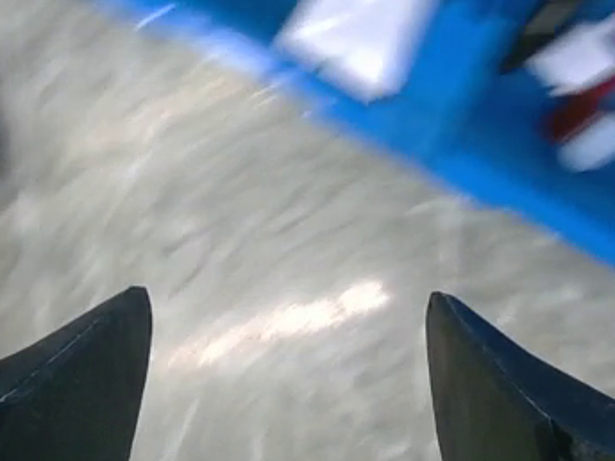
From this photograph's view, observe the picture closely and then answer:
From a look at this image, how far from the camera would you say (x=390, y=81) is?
269 mm

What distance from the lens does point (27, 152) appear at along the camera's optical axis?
380 millimetres

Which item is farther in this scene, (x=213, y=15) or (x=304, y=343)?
(x=304, y=343)

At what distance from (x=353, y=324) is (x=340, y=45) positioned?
147 millimetres

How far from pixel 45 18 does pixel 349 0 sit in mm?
176

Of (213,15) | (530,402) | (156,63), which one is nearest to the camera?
(530,402)

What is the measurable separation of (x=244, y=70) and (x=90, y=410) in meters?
0.253

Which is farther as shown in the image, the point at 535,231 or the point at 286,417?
the point at 286,417

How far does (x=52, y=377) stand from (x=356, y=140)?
25.3 cm

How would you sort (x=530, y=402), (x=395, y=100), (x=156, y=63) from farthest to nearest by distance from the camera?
(x=156, y=63) → (x=395, y=100) → (x=530, y=402)

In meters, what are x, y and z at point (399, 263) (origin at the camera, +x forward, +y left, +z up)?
(0.343, -0.045, -0.016)

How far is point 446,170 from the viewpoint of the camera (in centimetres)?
27.1

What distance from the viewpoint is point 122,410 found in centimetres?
12.7

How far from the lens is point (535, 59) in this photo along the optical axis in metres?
0.298

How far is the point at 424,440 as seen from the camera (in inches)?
14.29

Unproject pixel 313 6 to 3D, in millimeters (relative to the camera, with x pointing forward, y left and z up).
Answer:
(275, -2, 88)

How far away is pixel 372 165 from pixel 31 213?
0.193m

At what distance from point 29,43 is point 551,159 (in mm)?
266

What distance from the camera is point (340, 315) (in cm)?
35.8

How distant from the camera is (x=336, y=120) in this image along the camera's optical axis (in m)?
0.281

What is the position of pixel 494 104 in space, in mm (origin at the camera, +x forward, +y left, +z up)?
(307, -82, 55)

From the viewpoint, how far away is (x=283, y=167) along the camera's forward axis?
34.6cm
